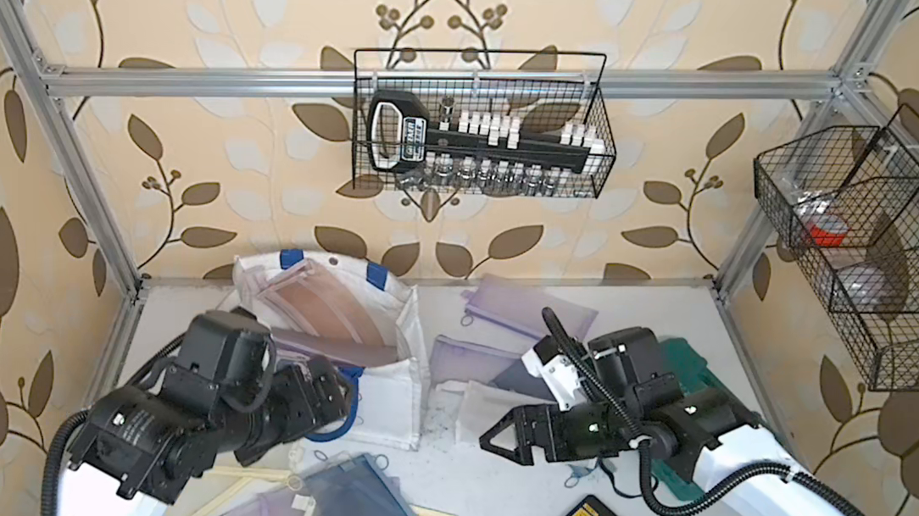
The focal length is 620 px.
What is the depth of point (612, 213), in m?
1.150
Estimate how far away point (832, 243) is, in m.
0.842
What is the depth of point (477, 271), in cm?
126.2
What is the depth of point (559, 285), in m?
1.257
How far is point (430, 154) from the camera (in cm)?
88.6
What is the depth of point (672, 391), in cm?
62.5
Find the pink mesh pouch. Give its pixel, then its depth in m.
(304, 286), 0.966 m
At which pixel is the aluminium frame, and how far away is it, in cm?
(842, 102), 92.8 cm
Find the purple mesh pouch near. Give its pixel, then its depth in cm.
(452, 357), 113.5 cm
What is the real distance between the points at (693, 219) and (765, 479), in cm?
78.4
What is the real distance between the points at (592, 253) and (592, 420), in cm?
62.3
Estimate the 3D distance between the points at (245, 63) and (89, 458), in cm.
70.6
